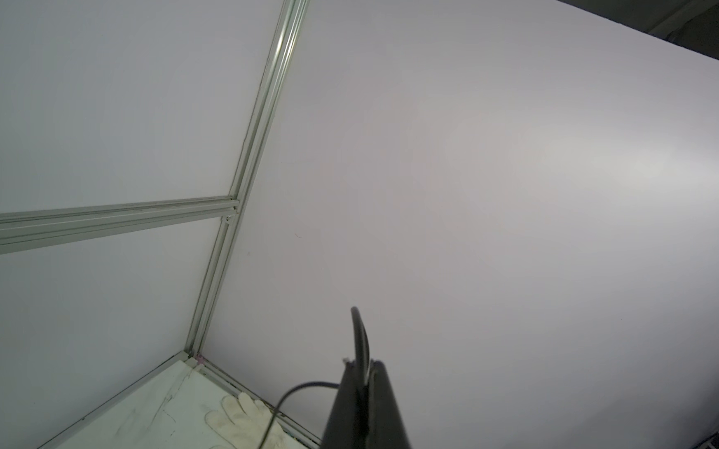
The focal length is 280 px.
**Question:** Can you tell how far the spot at (673, 374) is from the camera in cm? Leave out the unit.
**Answer:** 48.8

**Question:** Which object, the spot at (313, 297) or the spot at (110, 116), has more distance to the camera?
**Answer:** spot at (313, 297)

**Question:** Work out how far the spot at (598, 199) is from the camera's viewpoint. [cm] Leave out the unit.
**Answer:** 47.5

**Question:** The spot at (133, 375) nearer to the lens than the spot at (51, 346)? Reply YES or NO.
**Answer:** NO

